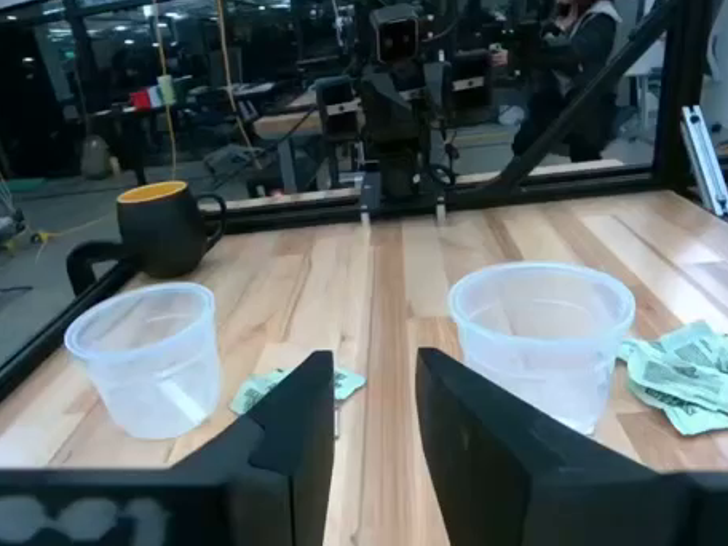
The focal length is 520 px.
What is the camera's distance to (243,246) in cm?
72.9

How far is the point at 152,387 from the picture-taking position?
1.107ft

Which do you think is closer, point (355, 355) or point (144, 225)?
point (355, 355)

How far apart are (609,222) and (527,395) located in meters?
0.430

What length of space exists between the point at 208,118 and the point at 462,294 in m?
4.452

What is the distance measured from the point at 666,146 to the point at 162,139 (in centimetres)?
446.5

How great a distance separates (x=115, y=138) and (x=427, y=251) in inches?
183.81

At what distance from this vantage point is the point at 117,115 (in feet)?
14.495

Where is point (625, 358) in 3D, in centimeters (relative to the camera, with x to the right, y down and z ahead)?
(19.3, 6.4, 39.2)

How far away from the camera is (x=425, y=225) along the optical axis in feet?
2.346

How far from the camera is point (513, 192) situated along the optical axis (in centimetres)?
75.4

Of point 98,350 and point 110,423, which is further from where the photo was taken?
point 110,423

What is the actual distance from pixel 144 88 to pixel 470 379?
16.291ft

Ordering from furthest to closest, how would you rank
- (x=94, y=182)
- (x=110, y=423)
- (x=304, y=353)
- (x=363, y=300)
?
1. (x=94, y=182)
2. (x=363, y=300)
3. (x=304, y=353)
4. (x=110, y=423)

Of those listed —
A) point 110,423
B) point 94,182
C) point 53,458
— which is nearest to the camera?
point 53,458

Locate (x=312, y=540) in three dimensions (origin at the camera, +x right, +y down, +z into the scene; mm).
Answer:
(-7, 37, 71)

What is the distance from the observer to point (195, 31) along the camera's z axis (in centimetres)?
416.3

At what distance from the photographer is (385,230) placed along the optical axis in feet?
2.343

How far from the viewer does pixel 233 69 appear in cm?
410.7

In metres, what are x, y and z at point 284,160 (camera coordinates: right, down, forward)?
(-0.305, -0.429, 1.970)

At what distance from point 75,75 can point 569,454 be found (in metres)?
5.340

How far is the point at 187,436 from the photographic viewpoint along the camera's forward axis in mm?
366

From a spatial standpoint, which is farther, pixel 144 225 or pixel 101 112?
pixel 101 112
